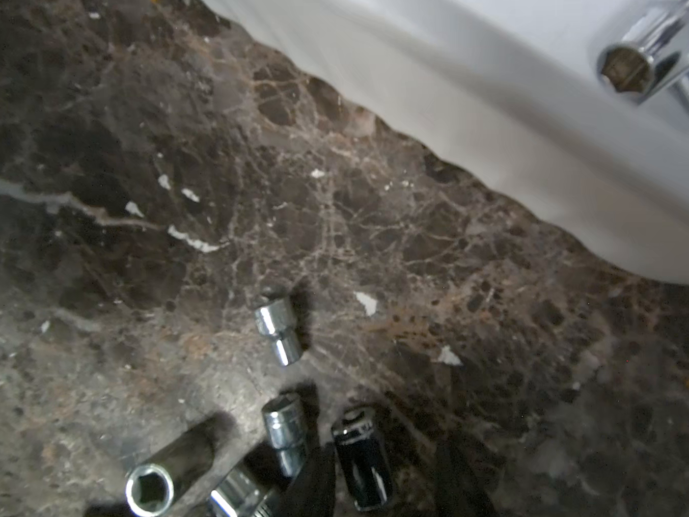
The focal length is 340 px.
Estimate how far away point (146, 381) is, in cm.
10.8
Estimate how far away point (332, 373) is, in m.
0.105
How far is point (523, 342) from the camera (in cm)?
10.2
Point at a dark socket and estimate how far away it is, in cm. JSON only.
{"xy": [363, 467], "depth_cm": 9.4}
